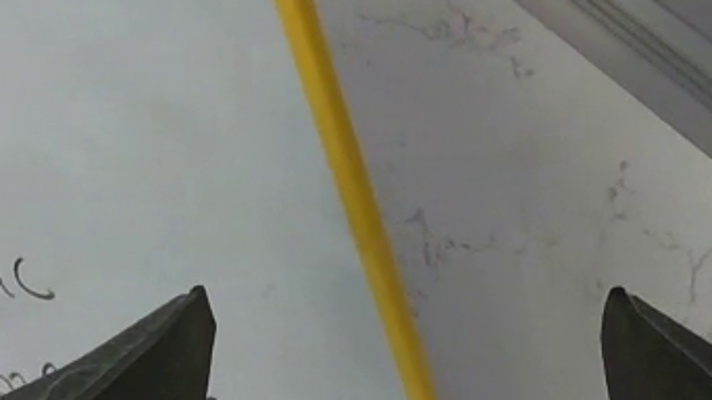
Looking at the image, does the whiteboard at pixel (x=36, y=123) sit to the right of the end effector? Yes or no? No
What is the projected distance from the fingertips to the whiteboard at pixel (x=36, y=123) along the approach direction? 7.3 cm
